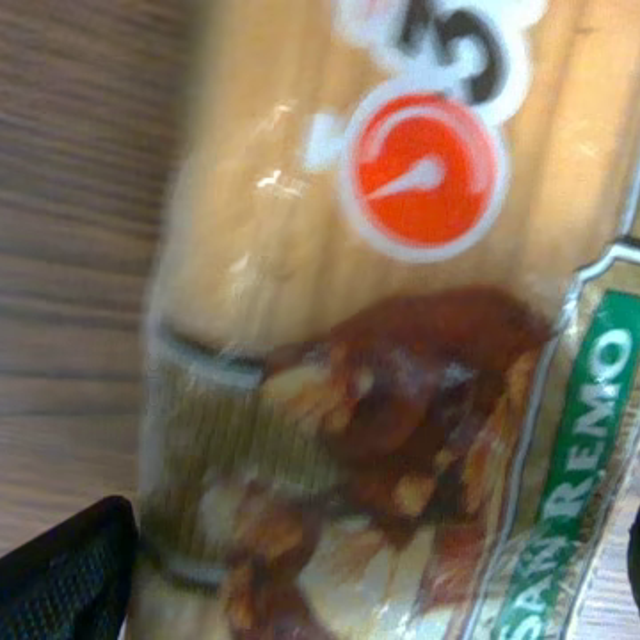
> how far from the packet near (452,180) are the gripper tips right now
57 mm
